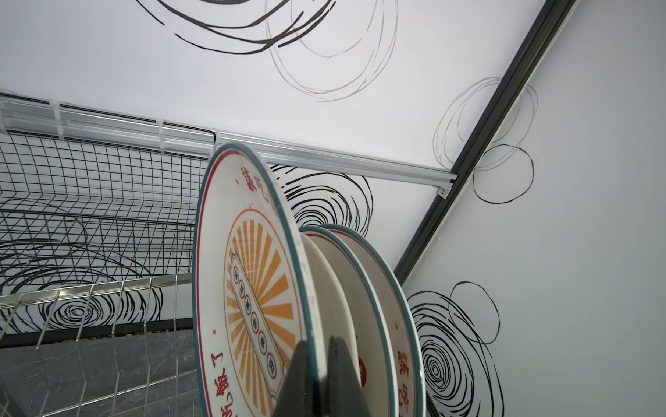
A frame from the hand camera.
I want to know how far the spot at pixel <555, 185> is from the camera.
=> Maybe 44.9 cm.
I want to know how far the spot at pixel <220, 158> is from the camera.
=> Maybe 15.3 cm.
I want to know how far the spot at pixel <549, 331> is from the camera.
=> Maybe 44.0 cm.
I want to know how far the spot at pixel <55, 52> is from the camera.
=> Maybe 27.7 cm.
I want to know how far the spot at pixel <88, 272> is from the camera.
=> Maybe 44.5 cm.
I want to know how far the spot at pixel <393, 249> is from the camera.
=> Maybe 70.0 cm.
